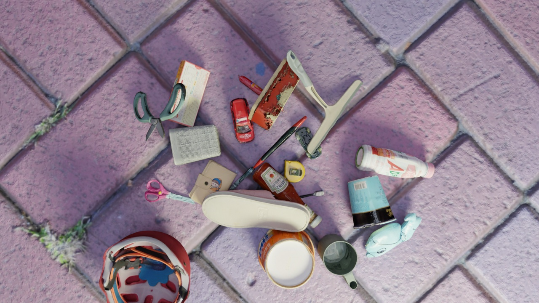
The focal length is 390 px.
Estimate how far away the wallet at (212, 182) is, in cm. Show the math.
Opposite edges: (220, 164), (198, 203)
True span ≈ 11.8 cm
Span in pixels = √((220 − 198)² + (203 − 164)²) = 45 px
Distance from the camera = focal length × true span ÷ span in pixels = 390 × 11.8 ÷ 45 = 102.3 cm
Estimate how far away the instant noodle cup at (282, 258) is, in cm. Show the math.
Opposite edges: (285, 231), (285, 288)
True span ≈ 14.3 cm
Span in pixels = 288 − 231 = 57 px
Distance from the camera = focal length × true span ÷ span in pixels = 390 × 14.3 ÷ 57 = 97.8 cm
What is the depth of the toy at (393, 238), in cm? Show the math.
Opposite edges: (366, 250), (421, 217)
True span ≈ 16.4 cm
Span in pixels = √((421 − 366)² + (250 − 217)²) = 64 px
Distance from the camera = focal length × true span ÷ span in pixels = 390 × 16.4 ÷ 64 = 99.9 cm
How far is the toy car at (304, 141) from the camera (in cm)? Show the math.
Opposite edges: (299, 128), (317, 157)
True span ≈ 9.1 cm
Span in pixels = √((317 − 299)² + (157 − 128)²) = 34 px
Distance from the camera = focal length × true span ÷ span in pixels = 390 × 9.1 ÷ 34 = 104.4 cm
